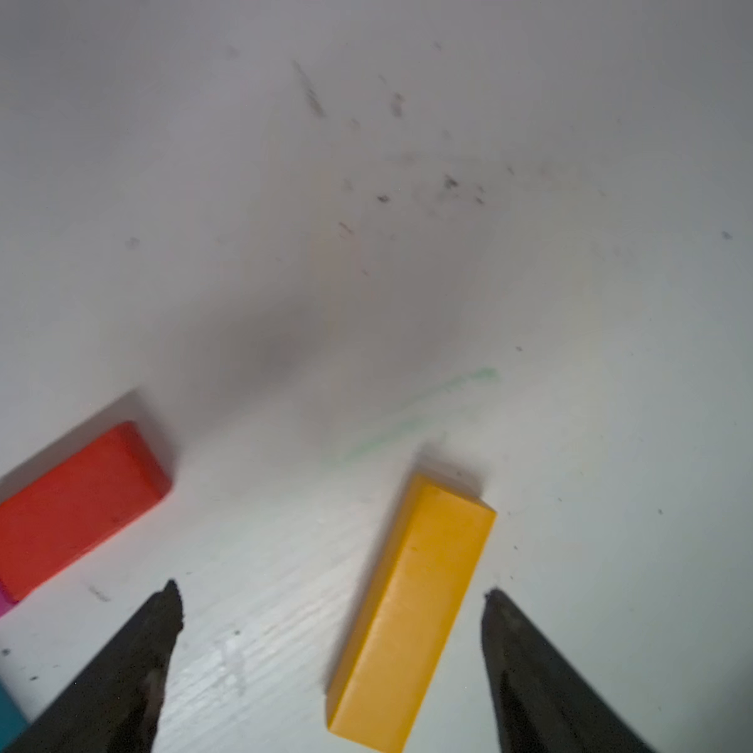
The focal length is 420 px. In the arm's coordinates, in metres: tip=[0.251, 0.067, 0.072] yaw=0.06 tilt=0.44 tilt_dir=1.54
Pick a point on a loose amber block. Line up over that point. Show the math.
Loose amber block: pixel (413, 613)
Going straight down, the gripper lands at: (313, 512)
Gap right in the image ≈ 0.035 m
Gap up in the image ≈ -0.030 m
Image right, in the arm's axes = (cos(yaw), sin(yaw)) = (cos(0.06), sin(0.06)) = (0.998, 0.060)
Image up, in the arm's axes = (-sin(yaw), cos(yaw)) = (-0.060, 0.998)
Move = gap right · image right + gap up · image up = 0.035 · (0.998, 0.060) + (-0.030) · (-0.060, 0.998) = (0.037, -0.028) m
New position = tip + move = (0.251, 0.067) + (0.037, -0.028) = (0.288, 0.039) m
Distance to move = √(0.037² + (-0.028)²) = 0.046 m
Lined up already (within 0.02 m)? 0.046 ≥ 0.02, so no
